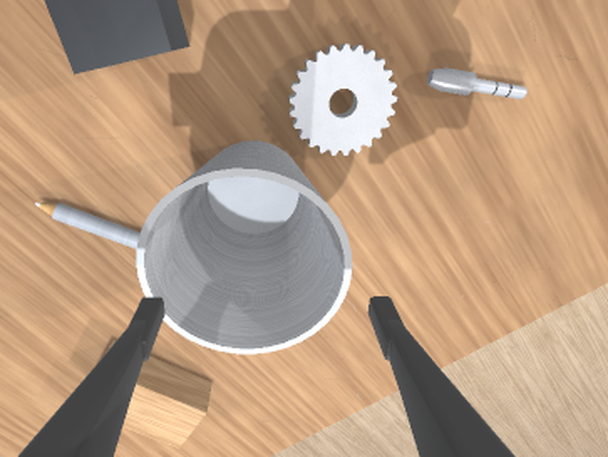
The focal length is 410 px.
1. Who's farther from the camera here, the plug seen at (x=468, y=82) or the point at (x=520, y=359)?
the point at (x=520, y=359)
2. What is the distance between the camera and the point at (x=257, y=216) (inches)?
roughly 9.8in
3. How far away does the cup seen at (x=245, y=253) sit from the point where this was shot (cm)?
roughly 23.7cm
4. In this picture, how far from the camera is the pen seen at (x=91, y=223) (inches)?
roughly 9.4in
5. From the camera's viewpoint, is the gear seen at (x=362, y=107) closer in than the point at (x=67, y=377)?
yes
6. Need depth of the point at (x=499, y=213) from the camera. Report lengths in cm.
roughly 26.5cm
